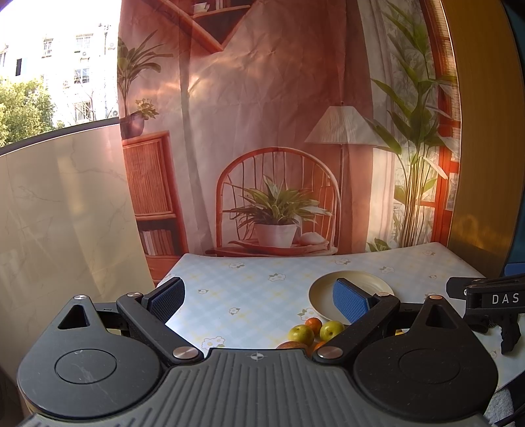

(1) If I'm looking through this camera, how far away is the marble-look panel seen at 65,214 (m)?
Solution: Along the camera's viewing axis, the marble-look panel seen at 65,214 is 0.713 m out.
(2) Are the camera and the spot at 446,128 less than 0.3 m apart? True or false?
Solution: false
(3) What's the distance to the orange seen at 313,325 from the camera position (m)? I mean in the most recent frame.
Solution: The orange seen at 313,325 appears at a camera distance of 0.389 m.
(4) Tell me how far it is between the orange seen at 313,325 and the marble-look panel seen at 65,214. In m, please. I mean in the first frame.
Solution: The marble-look panel seen at 65,214 lies at a distance from the orange seen at 313,325 of about 0.909 m.
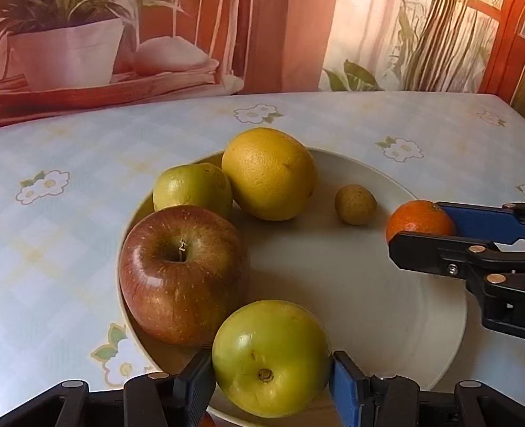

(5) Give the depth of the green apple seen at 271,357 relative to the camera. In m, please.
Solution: The range from the camera to the green apple seen at 271,357 is 0.126 m.
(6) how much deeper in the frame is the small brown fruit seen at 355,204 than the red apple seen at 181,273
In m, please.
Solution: The range offset of the small brown fruit seen at 355,204 beyond the red apple seen at 181,273 is 0.082 m.
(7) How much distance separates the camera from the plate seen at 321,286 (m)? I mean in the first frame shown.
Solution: Looking through the camera, the plate seen at 321,286 is about 0.516 m away.
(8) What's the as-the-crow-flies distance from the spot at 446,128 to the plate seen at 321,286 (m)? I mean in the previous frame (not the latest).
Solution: The actual distance between the spot at 446,128 and the plate seen at 321,286 is close to 0.661 m.
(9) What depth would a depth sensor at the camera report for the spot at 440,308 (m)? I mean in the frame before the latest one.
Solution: The camera sees the spot at 440,308 at a depth of 0.074 m.
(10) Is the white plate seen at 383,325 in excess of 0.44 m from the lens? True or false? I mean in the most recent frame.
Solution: false
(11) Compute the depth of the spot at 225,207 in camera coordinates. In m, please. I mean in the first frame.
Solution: Relative to the camera, the spot at 225,207 sits at a depth of 0.745 m.
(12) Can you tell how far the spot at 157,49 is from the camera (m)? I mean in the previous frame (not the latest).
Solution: The spot at 157,49 sits 0.540 m from the camera.
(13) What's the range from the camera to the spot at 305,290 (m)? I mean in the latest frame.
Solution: From the look of it, the spot at 305,290 is 0.203 m from the camera.
